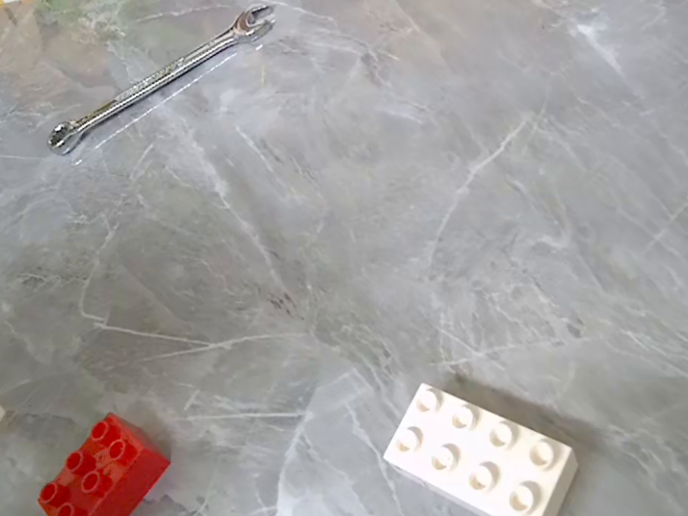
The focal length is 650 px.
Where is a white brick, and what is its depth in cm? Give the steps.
Location: (482, 459)
Edge pixels: (403, 418), (562, 500)
Size in pixels = √((562 - 403)² + (500 - 418)²) = 179 px
Physical size ≈ 6.6 cm
Distance = focal length · physical size / size in pixels = 650 · 6.6 / 179 = 24.0 cm
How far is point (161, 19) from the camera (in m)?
0.498
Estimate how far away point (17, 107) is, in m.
0.511
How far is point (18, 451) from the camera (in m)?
0.342
